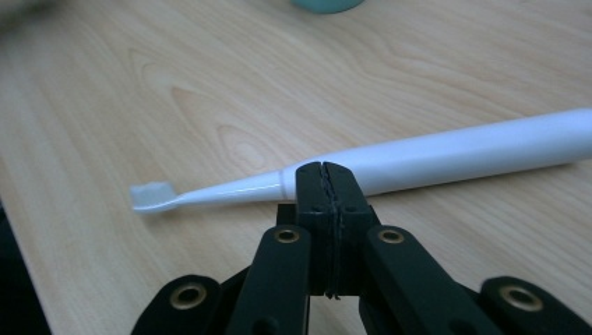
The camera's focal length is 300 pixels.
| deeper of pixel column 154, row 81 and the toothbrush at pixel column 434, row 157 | pixel column 154, row 81 |
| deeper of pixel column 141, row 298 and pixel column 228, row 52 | pixel column 228, row 52 |
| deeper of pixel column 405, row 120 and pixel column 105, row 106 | pixel column 105, row 106 |
